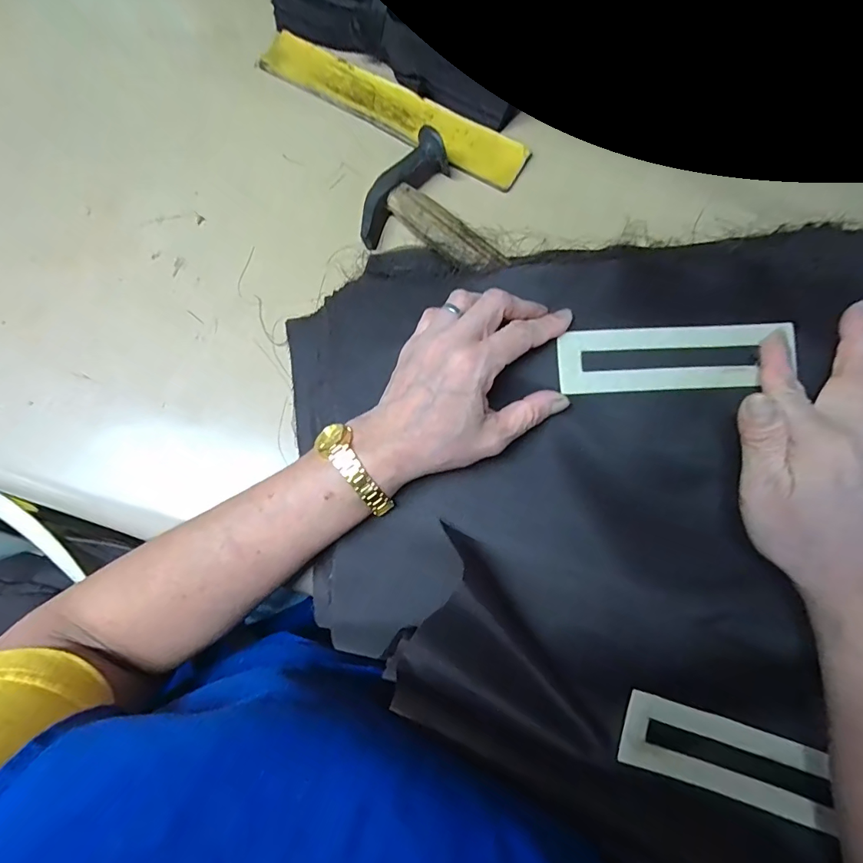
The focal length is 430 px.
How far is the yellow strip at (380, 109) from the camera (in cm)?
39.8
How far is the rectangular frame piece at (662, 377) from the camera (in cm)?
28.5
